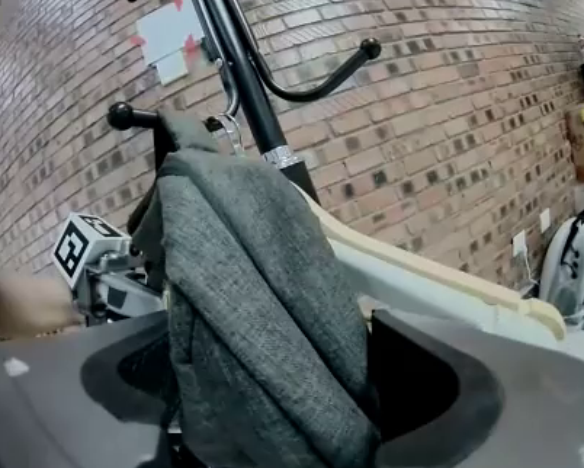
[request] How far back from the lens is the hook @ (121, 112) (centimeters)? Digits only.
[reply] 11.9
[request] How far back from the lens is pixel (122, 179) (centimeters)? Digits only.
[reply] 56.0
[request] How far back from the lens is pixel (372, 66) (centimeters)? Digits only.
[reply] 52.0
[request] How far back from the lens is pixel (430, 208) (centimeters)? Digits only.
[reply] 62.4
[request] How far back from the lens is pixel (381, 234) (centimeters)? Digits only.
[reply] 63.4
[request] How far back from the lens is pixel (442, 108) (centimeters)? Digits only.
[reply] 55.5
